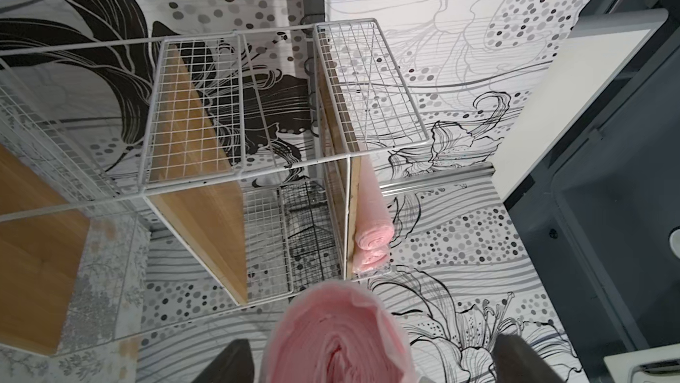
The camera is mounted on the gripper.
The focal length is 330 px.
| the pink roll at (372, 220) distance (gripper tips) | 313 millimeters. |
